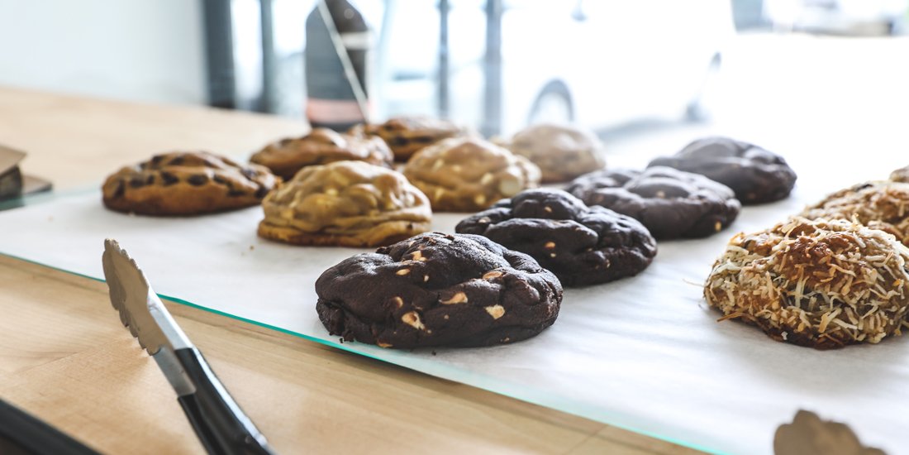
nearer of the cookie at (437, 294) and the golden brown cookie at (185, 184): the cookie
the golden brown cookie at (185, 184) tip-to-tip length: 104 mm
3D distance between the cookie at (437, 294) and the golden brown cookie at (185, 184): 265 mm
